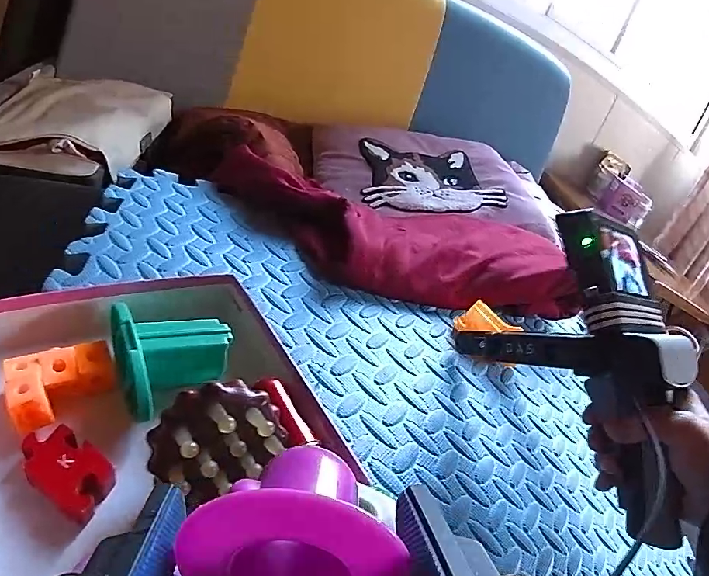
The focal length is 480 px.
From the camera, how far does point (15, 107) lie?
0.553 metres

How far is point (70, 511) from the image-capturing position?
160 mm

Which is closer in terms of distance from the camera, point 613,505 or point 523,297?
point 613,505

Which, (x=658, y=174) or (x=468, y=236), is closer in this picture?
(x=468, y=236)

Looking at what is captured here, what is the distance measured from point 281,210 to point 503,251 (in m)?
0.230

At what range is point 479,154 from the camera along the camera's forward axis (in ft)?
2.955

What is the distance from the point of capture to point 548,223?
74.0 centimetres

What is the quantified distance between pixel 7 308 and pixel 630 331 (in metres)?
0.352

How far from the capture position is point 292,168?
0.665m

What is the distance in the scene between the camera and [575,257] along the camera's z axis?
0.278 m

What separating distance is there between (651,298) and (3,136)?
69.7 centimetres

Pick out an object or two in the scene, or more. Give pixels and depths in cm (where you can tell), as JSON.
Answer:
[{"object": "red cylinder", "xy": [284, 408]}, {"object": "green flanged spool", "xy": [168, 360], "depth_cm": 22.7}, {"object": "magenta flanged spool", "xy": [292, 556], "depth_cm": 10.4}, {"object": "red puzzle-shaped block", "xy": [67, 470], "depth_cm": 16.9}]

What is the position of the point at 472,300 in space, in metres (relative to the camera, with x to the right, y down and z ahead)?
(0.113, 0.010, 0.449)

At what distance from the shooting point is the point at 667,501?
22.3 cm

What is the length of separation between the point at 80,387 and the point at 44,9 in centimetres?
100.2

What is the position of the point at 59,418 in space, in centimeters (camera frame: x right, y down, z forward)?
(-14.9, 6.2, 20.1)

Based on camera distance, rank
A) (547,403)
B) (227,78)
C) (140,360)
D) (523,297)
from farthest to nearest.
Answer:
(227,78), (523,297), (547,403), (140,360)

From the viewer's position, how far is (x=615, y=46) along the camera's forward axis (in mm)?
1274
